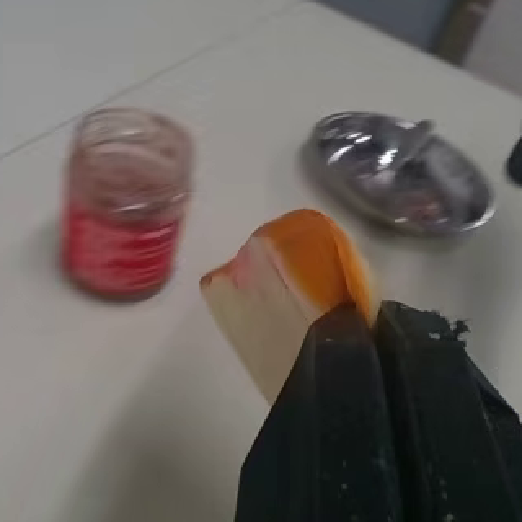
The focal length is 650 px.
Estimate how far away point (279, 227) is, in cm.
10.8
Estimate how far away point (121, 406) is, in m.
0.272
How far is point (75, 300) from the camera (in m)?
0.308
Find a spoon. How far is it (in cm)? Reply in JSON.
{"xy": [415, 144], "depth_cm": 49.5}
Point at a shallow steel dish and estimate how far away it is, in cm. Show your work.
Pixel: (400, 173)
Opposite edges: (313, 161), (492, 189)
Apparent span = √((492 - 313)² + (189 - 161)²) = 181 px
Real span ≈ 13.2 cm
Distance = focal length × real span / apparent span = 650 × 13.2 / 181 = 47.4 cm
